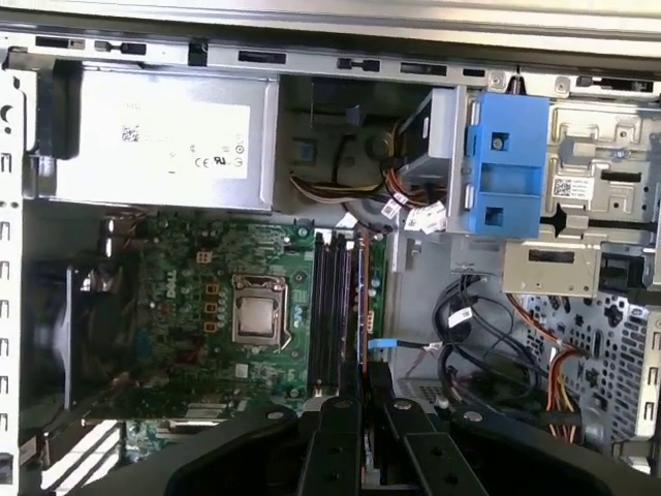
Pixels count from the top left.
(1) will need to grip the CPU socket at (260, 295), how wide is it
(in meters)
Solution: around 0.050 meters
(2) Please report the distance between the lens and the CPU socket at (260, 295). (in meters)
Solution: around 0.389 meters
